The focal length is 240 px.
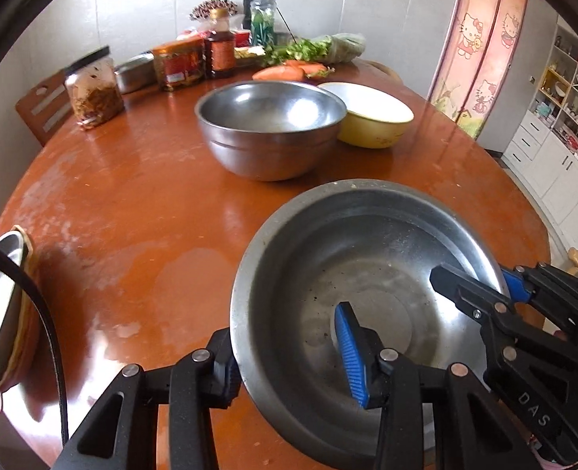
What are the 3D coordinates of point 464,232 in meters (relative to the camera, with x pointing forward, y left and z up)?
(0.118, -0.104, 0.003)

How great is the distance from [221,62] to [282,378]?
19.36 inches

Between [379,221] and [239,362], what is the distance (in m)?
0.113

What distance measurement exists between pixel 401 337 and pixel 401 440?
9.6 cm

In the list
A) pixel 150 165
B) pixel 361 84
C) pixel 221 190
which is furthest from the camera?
pixel 361 84

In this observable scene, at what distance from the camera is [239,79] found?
1.269ft

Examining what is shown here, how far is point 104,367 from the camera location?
0.100 metres

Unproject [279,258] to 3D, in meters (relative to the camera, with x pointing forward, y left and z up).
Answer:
(0.118, 0.005, -0.012)

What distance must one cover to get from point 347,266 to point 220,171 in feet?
0.457

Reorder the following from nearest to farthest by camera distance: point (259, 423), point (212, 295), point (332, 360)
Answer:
point (259, 423)
point (332, 360)
point (212, 295)

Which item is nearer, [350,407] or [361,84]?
[350,407]

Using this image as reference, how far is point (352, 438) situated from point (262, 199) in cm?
16.8

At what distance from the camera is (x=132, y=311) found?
0.411 ft

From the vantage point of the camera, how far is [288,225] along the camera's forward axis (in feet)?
0.388

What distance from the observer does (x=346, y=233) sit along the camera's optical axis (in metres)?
0.144

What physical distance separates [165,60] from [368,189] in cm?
43.4

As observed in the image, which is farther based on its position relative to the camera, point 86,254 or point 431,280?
point 86,254

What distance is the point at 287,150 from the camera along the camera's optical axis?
14.9 centimetres

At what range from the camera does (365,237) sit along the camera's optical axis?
147 millimetres

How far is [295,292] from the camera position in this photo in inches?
5.09

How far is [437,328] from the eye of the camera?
4.83 inches

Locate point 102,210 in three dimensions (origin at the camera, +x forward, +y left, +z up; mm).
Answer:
(176, 173, 25)

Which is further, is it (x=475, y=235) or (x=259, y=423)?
(x=475, y=235)
